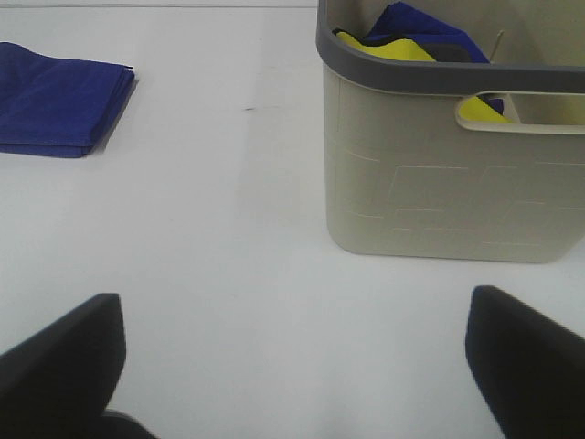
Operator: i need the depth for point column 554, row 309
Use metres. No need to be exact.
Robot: 0.39 m
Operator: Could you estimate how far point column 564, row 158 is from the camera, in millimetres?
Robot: 295 mm
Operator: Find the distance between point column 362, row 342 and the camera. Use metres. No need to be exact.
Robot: 0.37 m
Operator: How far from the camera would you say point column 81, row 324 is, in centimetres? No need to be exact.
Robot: 10 cm
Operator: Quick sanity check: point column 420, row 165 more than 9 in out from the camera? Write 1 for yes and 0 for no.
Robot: 1
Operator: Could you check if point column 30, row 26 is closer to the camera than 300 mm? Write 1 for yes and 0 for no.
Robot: 0
